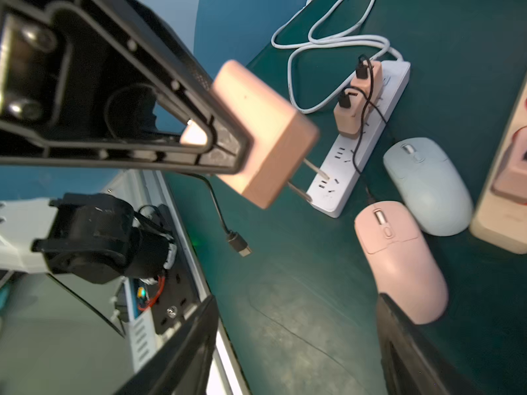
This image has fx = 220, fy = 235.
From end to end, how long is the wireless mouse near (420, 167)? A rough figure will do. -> 11 cm
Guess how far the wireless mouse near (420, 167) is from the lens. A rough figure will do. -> 24 cm
